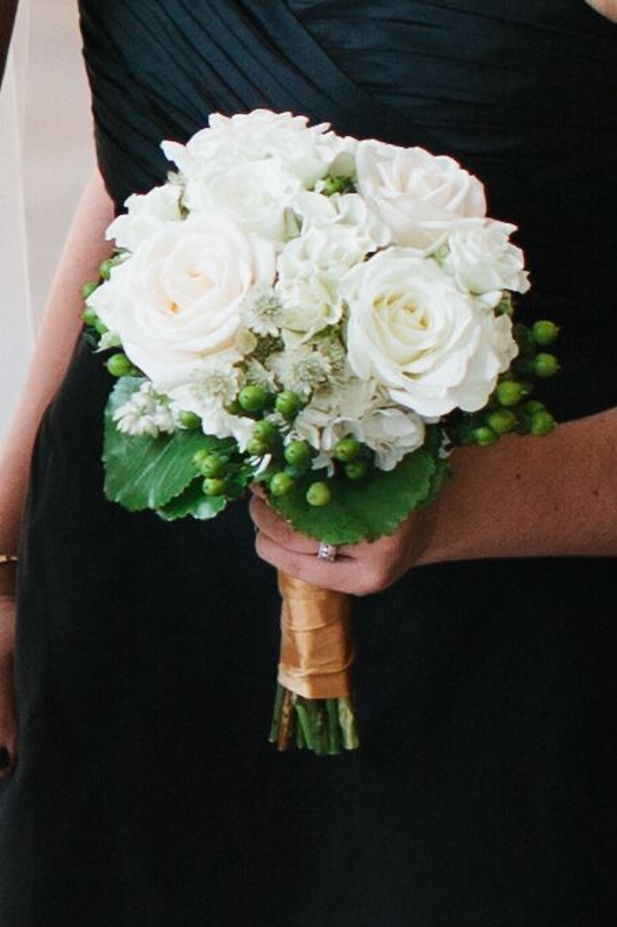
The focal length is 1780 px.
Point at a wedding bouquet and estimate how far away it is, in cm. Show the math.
Location: (307, 355)
Opposite edges: (307, 121), (307, 742)
Apparent size = 742 - 121 = 621 px
Physical size ~ 30.0 cm
Distance from the camera = focal length * physical size / apparent size = 1780 * 30.0 / 621 = 86.0 cm
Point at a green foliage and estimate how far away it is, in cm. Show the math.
Location: (367, 500)
Opposite edges: (293, 526), (447, 471)
Apparent size = sqrt((447 - 293)**2 + (526 - 471)**2) = 164 px
Physical size ~ 8.1 cm
Distance from the camera = focal length * physical size / apparent size = 1780 * 8.1 / 164 = 87.9 cm
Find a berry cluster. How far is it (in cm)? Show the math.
Location: (514, 394)
Opposite edges: (480, 444), (557, 328)
Apparent size = sqrt((557 - 480)**2 + (444 - 328)**2) = 139 px
Physical size ~ 6.9 cm
Distance from the camera = focal length * physical size / apparent size = 1780 * 6.9 / 139 = 88.4 cm
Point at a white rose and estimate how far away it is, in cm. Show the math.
Location: (184, 294)
Opposite edges: (127, 354), (243, 232)
Apparent size = sqrt((243 - 127)**2 + (354 - 232)**2) = 168 px
Physical size ~ 8.1 cm
Distance from the camera = focal length * physical size / apparent size = 1780 * 8.1 / 168 = 85.8 cm
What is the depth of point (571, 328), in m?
1.049
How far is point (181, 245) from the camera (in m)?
0.859
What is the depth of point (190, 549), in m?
1.104
